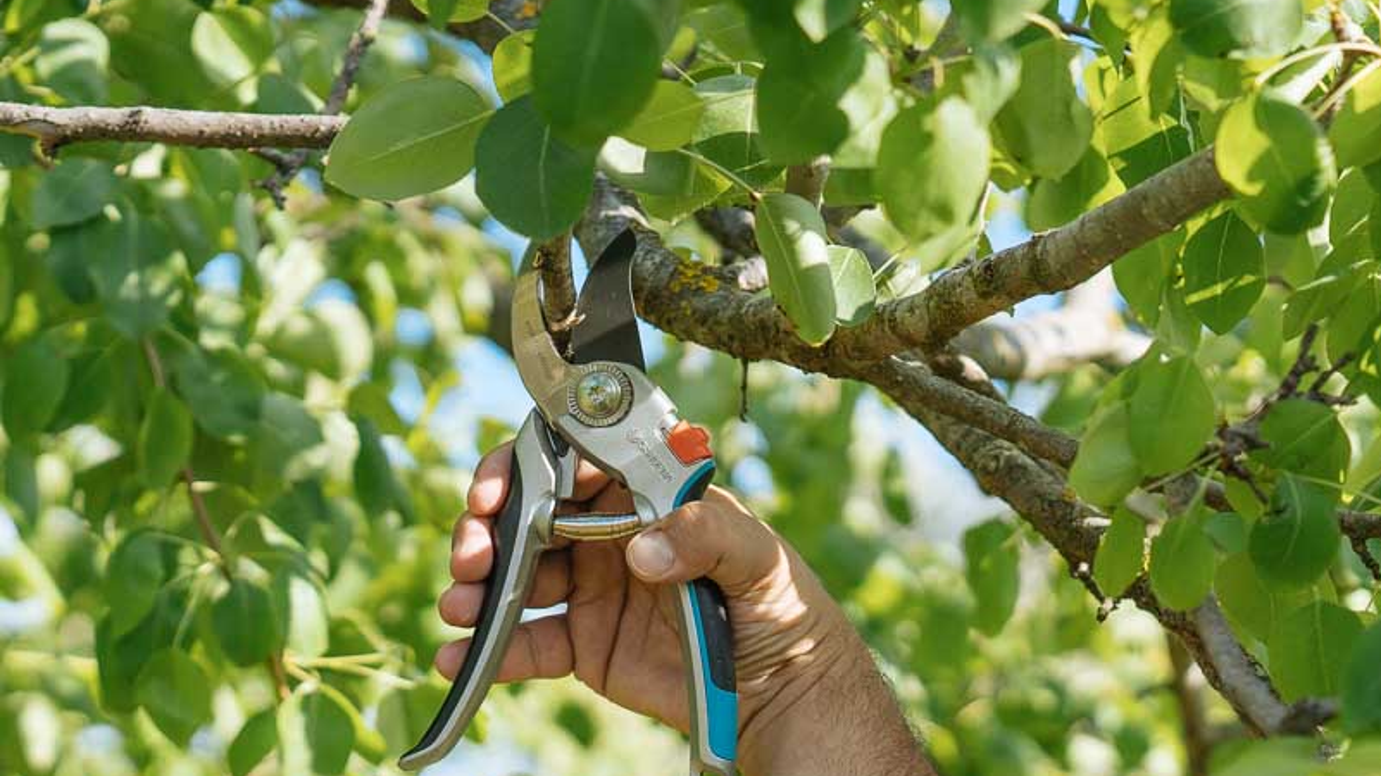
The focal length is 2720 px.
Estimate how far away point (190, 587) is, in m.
1.26
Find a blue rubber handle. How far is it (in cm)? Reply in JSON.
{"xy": [707, 676], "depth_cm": 97.1}
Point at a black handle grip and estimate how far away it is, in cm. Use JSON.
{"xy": [497, 588], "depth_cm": 100.2}
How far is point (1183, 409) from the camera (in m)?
0.83
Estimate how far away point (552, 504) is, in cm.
100.0
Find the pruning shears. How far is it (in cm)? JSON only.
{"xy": [633, 457], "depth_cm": 98.7}
